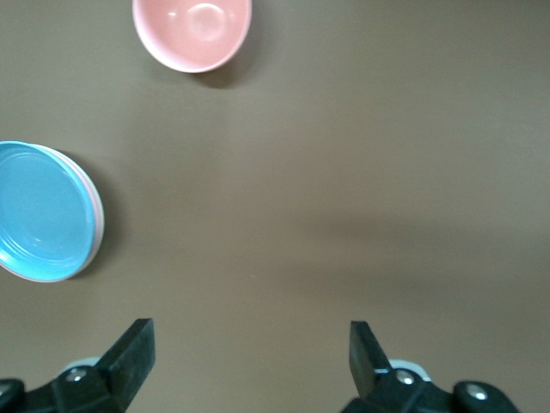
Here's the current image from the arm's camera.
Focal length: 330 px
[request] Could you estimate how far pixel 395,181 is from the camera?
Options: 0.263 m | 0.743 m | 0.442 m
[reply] 0.442 m
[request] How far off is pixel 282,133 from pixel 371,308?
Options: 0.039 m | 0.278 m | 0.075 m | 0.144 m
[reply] 0.278 m
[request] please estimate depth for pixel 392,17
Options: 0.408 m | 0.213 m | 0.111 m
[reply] 0.408 m
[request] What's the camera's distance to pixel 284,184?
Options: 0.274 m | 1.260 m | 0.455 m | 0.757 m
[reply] 0.455 m
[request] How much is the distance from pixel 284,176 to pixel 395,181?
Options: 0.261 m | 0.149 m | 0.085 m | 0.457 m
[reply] 0.149 m
